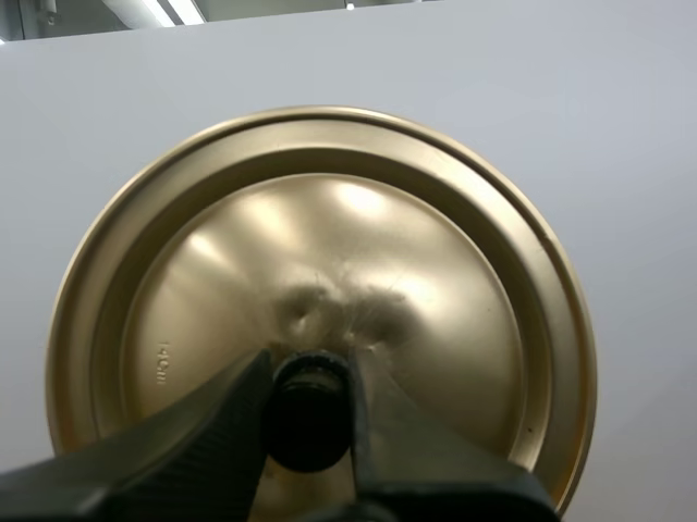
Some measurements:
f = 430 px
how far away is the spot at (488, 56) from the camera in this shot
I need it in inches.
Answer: 20.2
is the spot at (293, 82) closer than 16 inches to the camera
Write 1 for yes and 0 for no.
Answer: 0
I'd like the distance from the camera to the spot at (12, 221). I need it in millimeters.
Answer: 509
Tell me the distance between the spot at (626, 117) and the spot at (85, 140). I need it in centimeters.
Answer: 65.3
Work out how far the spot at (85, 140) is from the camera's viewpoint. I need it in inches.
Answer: 20.6
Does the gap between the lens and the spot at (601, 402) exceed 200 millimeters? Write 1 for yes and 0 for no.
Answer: 1
